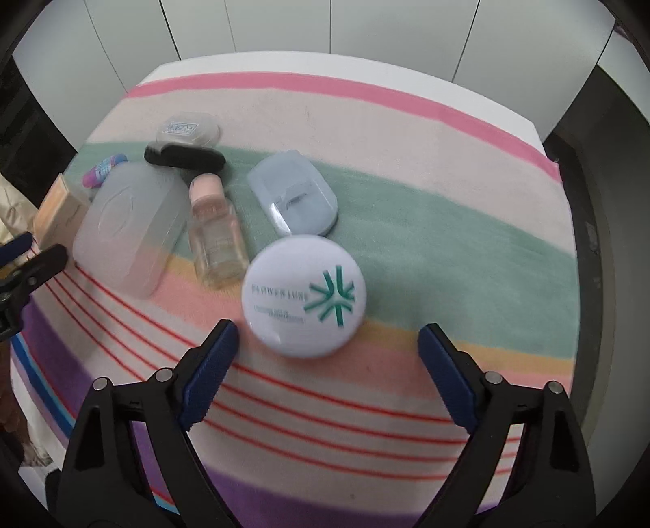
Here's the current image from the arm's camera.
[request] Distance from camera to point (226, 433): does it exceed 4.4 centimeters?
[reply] Yep
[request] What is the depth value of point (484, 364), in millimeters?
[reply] Around 107 millimeters
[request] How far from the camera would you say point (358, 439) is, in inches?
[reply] Around 3.8 inches
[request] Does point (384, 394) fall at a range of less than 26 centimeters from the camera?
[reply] Yep
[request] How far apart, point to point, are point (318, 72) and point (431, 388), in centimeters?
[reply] Around 26.5 centimeters
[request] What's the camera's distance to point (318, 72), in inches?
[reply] Around 7.6 inches
